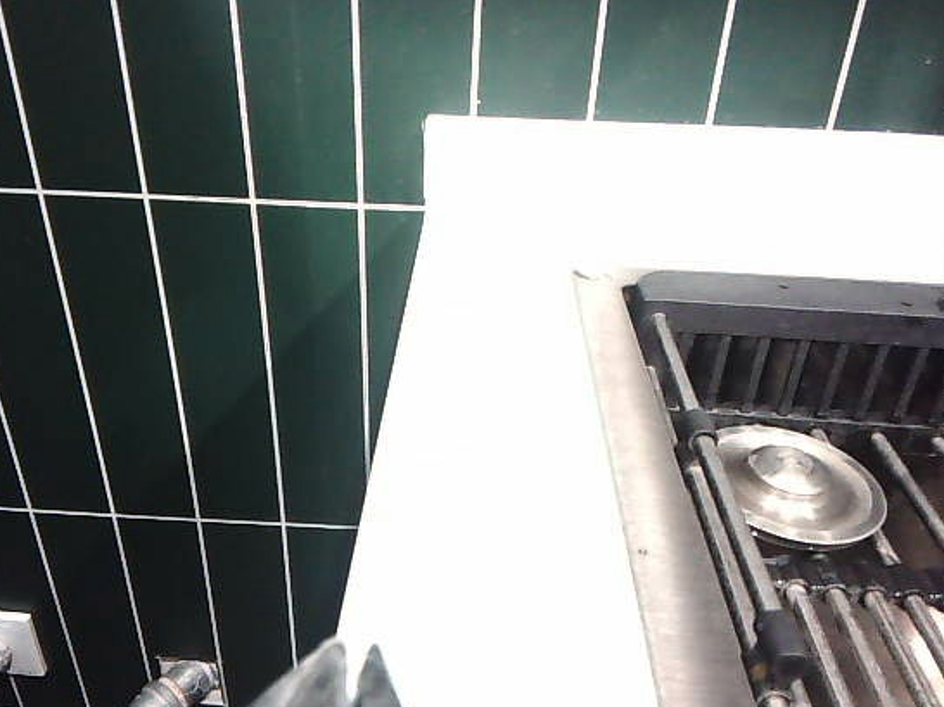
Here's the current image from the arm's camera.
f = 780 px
tool tip to the slatted rack @ 832,564 along axis (millimetres) ... 191
left or right the slatted rack @ 832,564 ... right
the round metal drain cover @ 799,486 left or right of hand ... right
